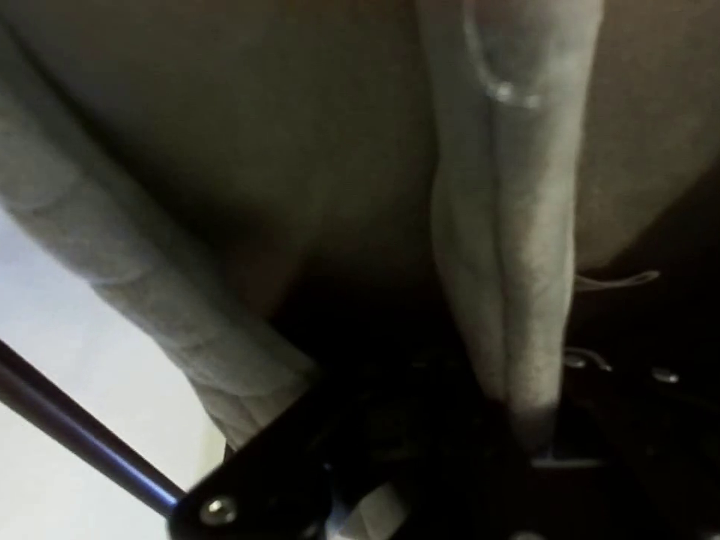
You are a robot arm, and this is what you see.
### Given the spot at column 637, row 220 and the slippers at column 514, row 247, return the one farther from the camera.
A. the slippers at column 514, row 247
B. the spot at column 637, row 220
B

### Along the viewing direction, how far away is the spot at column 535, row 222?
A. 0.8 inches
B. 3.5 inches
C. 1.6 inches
B

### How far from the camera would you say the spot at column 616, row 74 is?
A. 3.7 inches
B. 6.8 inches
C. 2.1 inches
A

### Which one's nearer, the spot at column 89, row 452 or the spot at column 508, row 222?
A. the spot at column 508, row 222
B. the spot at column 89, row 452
A

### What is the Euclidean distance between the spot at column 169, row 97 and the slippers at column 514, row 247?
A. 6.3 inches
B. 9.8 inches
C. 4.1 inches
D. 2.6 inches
D

